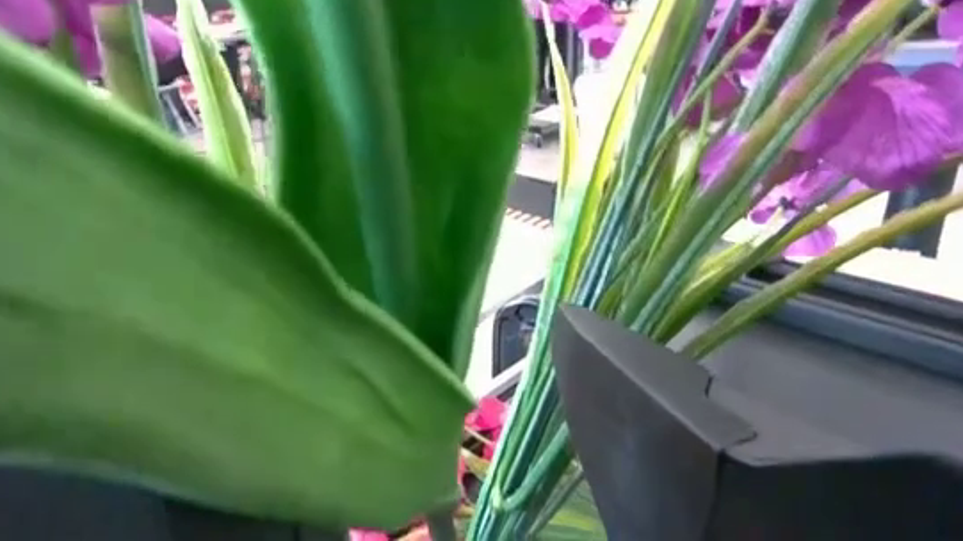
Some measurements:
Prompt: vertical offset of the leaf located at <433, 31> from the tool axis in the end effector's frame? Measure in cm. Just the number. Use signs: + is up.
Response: +5.3

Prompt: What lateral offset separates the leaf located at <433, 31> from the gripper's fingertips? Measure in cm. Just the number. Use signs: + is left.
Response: +0.7

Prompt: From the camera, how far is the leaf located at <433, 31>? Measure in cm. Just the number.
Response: 8.0

